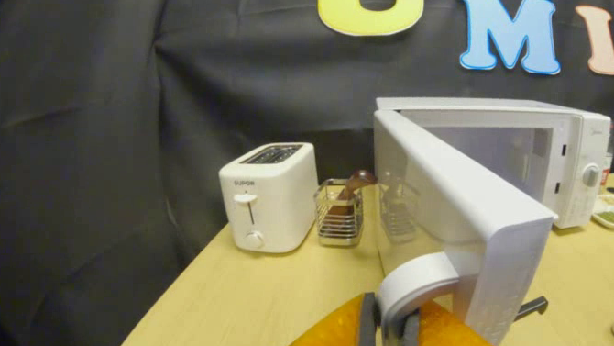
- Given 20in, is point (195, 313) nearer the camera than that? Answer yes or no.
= Yes.
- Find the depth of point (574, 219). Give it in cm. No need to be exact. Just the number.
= 38
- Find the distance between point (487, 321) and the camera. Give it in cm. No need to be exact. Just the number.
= 10
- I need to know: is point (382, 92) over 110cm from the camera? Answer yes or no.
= No.
